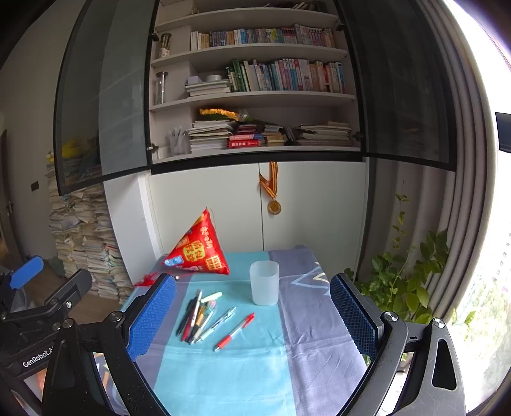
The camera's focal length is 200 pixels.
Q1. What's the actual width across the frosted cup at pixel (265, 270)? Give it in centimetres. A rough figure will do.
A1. approximately 6 cm

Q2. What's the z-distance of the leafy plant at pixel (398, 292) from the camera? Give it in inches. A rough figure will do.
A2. approximately 20 in

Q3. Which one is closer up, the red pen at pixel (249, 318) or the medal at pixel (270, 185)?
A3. the red pen

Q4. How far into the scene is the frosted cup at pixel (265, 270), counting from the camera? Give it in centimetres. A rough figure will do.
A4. approximately 49 cm

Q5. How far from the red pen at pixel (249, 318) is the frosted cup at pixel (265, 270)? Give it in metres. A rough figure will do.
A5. approximately 0.13 m

